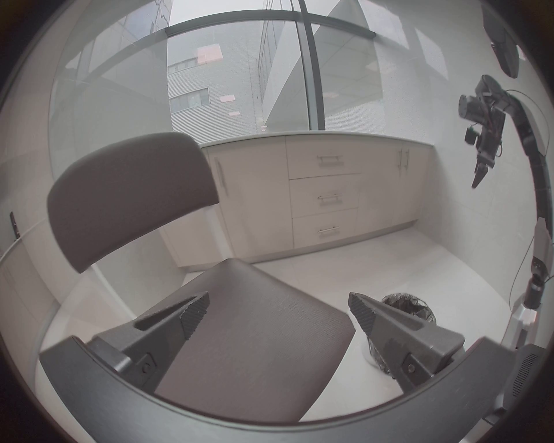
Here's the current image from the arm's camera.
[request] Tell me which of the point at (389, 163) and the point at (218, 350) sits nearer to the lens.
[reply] The point at (218, 350), I think.
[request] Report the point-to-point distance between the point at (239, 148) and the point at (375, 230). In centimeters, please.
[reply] Best guess: 108.9 cm.
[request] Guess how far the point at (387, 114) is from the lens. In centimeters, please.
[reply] The camera is 109.0 cm from the point at (387, 114).
